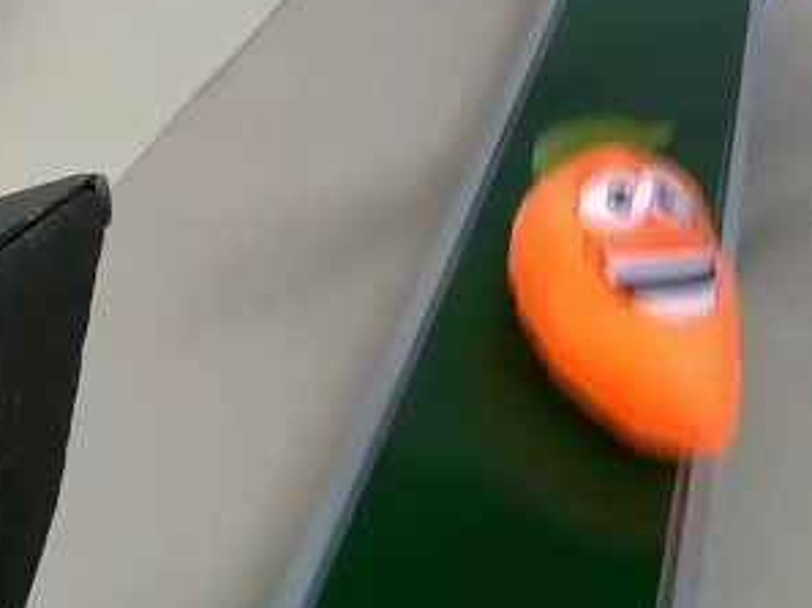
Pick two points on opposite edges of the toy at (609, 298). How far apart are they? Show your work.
Physical span: about 5.7 cm
Edges: (516, 308), (733, 286)
Span in pixels = sqrt((733 - 516)^2 + (308 - 286)^2) = 218 px
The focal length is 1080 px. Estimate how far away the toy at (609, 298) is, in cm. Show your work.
Depth = focal length * physical span / span in pixels = 1080 * 5.7 / 218 = 28.2 cm
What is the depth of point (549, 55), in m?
0.414
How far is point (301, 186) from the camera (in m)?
0.425
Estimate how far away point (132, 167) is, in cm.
42.0
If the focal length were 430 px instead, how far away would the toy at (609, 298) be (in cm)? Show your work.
Depth = focal length * physical span / span in pixels = 430 * 5.7 / 218 = 11.2 cm
